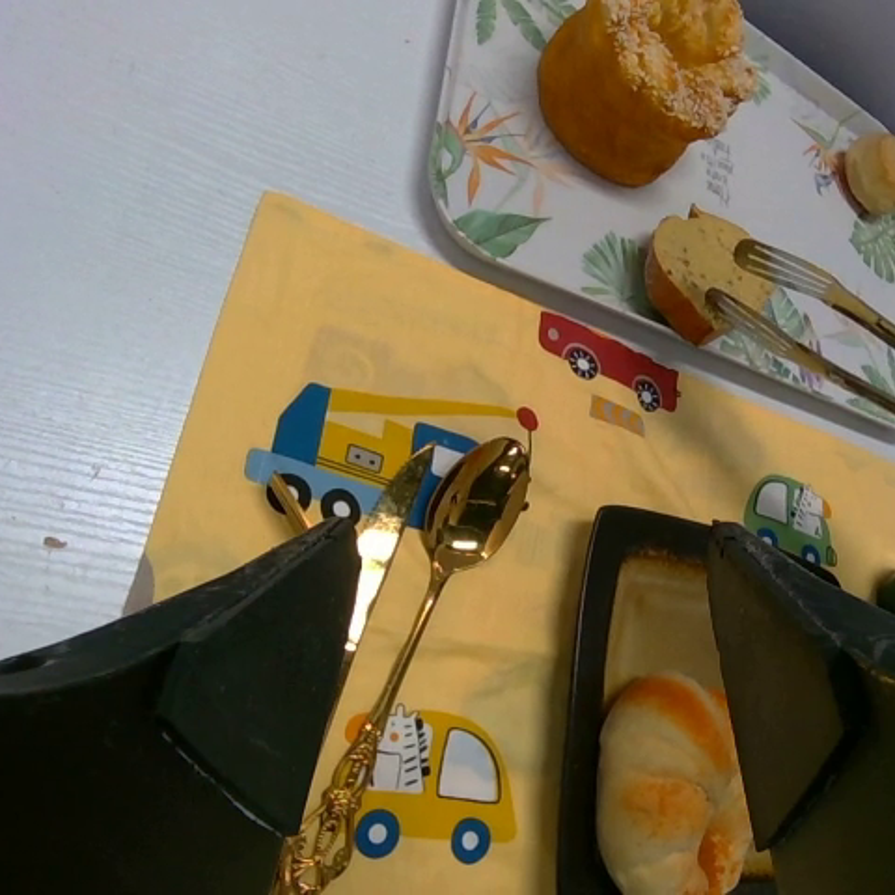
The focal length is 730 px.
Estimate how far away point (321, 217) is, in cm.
35.3
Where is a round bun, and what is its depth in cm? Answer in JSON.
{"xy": [674, 802], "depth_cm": 31.1}
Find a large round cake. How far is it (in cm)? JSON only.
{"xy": [636, 75], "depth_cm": 39.0}
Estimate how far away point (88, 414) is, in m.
0.280
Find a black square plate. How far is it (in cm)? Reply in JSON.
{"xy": [599, 616], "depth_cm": 35.7}
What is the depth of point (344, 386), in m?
0.338
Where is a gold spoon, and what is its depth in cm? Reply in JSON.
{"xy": [450, 543], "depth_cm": 33.2}
